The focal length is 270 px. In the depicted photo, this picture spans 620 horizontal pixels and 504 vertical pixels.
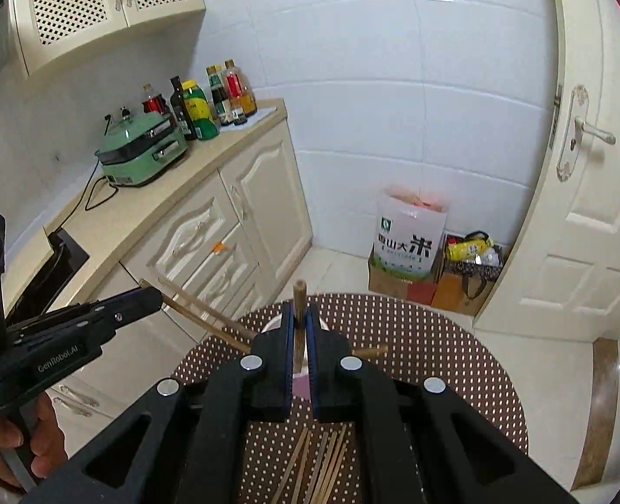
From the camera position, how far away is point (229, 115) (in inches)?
35.13

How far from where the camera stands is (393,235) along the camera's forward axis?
3.136 ft

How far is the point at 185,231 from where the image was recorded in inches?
27.92

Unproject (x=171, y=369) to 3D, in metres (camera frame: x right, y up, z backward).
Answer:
(-0.454, -0.393, -0.742)

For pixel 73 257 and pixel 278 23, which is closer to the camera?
pixel 73 257

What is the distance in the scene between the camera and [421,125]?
76.7cm

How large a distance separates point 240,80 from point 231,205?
0.513 meters

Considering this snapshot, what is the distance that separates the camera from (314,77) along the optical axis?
804 millimetres

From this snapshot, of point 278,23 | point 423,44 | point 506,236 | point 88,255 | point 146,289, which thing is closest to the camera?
point 146,289

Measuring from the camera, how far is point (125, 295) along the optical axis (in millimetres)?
143

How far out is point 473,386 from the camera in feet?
0.941

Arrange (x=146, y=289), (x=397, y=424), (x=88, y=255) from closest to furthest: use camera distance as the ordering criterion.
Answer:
1. (x=397, y=424)
2. (x=146, y=289)
3. (x=88, y=255)

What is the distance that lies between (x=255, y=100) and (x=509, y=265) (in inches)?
44.86

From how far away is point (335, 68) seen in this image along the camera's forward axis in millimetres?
749

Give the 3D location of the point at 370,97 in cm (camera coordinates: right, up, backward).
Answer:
(20.9, 51.5, -77.9)

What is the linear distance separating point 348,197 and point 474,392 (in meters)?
0.967

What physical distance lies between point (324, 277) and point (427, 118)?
0.894 metres

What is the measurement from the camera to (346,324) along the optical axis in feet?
1.313

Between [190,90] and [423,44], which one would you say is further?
[190,90]

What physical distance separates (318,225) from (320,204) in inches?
5.69

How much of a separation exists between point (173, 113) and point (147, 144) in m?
0.330

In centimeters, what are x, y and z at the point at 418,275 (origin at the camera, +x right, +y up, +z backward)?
(43.5, -9.4, -101.8)

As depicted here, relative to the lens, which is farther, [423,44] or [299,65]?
[299,65]
